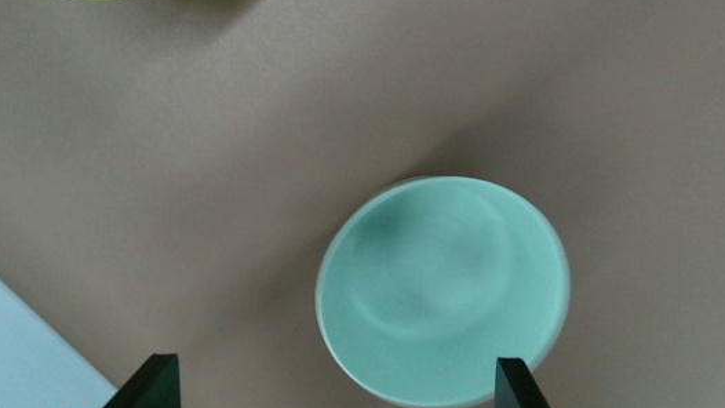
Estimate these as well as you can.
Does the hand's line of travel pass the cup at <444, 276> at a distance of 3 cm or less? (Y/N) N
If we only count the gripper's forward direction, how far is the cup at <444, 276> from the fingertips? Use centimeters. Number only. 13.2
